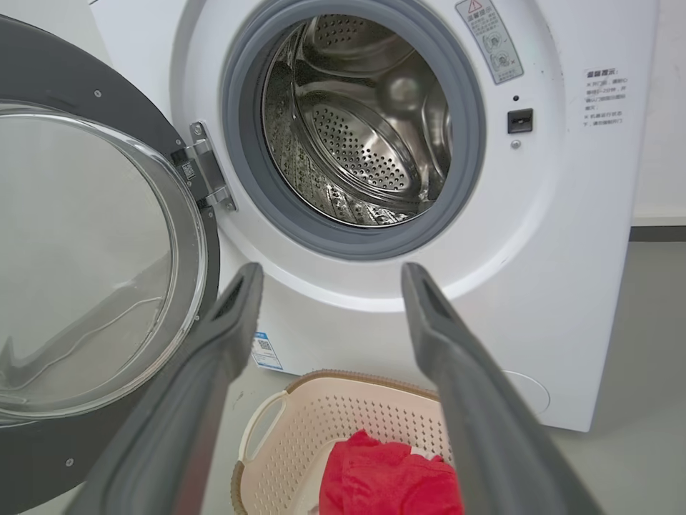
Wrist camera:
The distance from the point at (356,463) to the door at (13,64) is 0.636 m.
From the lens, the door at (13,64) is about 0.329 m away.
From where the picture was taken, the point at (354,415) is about 0.601 m away.
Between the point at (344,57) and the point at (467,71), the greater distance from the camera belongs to the point at (344,57).
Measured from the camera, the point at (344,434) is 0.619 m away.
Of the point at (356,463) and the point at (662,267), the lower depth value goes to the point at (356,463).
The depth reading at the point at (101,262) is 0.432 m.
